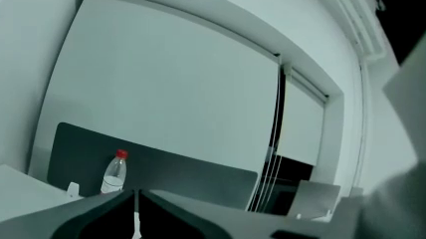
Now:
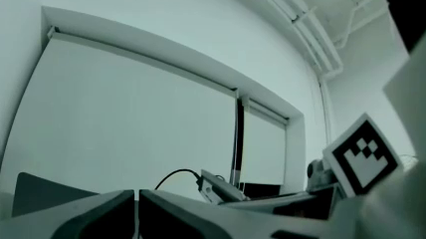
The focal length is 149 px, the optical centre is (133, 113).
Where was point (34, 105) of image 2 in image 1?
[71, 60]
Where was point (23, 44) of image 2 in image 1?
[59, 0]
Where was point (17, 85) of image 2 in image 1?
[53, 41]
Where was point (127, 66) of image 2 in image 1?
[168, 22]
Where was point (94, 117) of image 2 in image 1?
[133, 71]
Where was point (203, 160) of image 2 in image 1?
[241, 129]
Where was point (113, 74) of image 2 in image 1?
[153, 29]
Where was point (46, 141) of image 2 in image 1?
[84, 96]
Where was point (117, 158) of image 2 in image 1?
[157, 115]
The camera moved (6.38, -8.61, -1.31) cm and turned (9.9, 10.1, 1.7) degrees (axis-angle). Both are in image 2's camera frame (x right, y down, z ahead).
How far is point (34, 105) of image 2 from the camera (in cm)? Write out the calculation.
In image 1: (71, 60)
Lens distortion: too large to triangulate
Depth: about 63.4 cm
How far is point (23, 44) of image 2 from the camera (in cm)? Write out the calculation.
In image 1: (59, 0)
Lens distortion: too large to triangulate
Depth: about 57.6 cm
